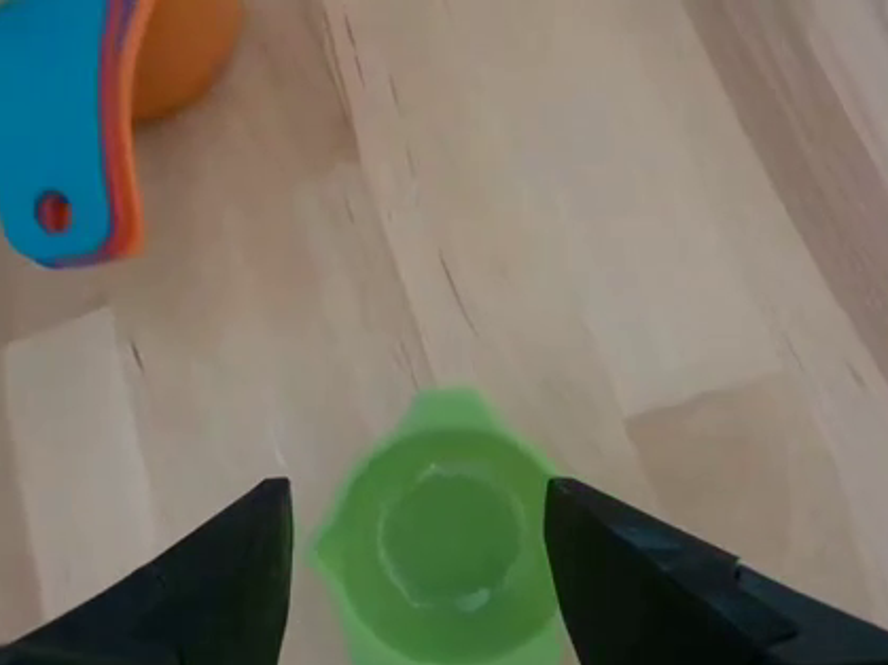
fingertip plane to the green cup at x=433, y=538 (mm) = 55
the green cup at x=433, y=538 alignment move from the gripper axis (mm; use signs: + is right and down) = (7, 42)
